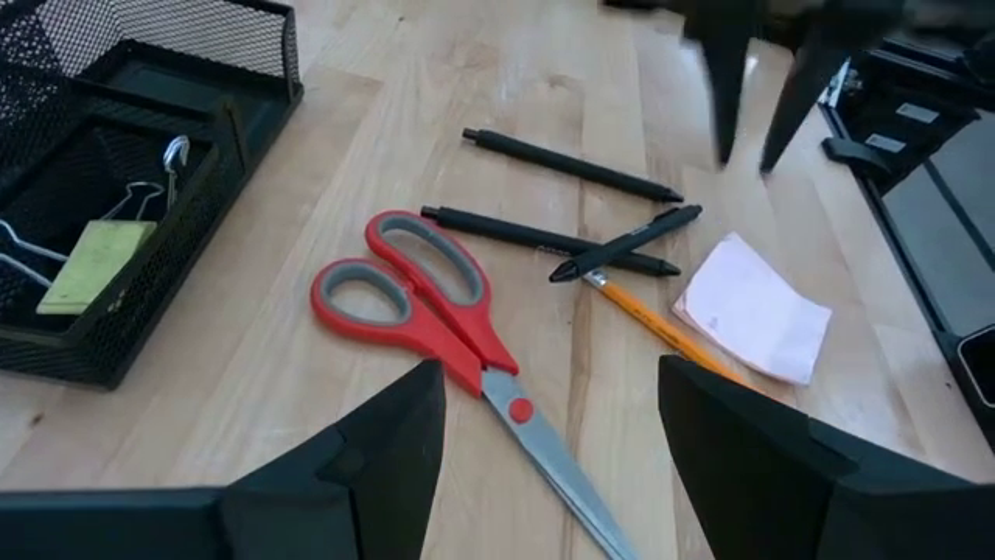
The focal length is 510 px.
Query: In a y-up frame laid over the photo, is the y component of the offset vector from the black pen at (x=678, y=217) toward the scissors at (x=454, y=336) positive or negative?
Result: negative
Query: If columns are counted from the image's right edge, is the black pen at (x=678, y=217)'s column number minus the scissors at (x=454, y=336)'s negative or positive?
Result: negative
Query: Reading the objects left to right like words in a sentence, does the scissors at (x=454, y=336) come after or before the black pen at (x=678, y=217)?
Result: before
